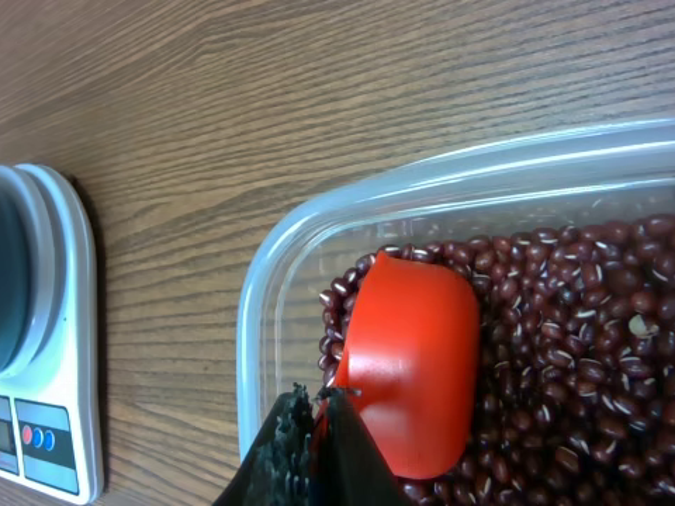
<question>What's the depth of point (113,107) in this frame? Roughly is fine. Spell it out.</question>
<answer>Two hundred ninety-five millimetres.</answer>
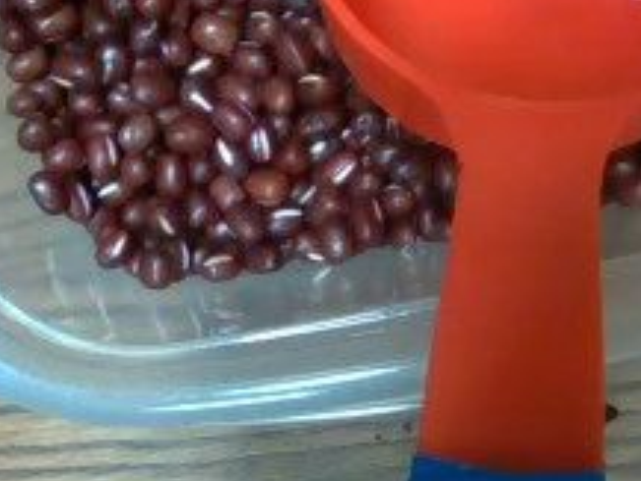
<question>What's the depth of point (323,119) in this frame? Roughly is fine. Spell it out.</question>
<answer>One hundred sixty-three millimetres.</answer>
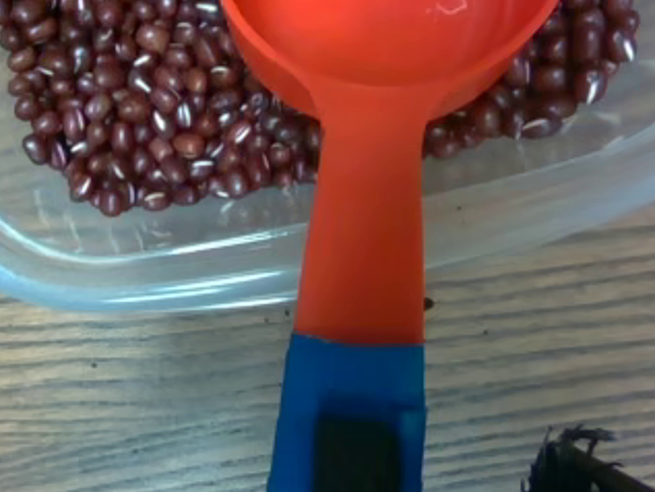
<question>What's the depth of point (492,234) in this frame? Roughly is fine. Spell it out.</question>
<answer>One hundred eighty-eight millimetres.</answer>
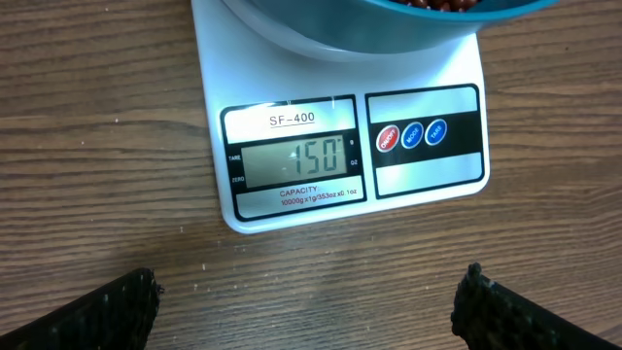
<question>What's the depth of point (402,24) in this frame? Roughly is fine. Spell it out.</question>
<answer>Eighty-eight millimetres.</answer>
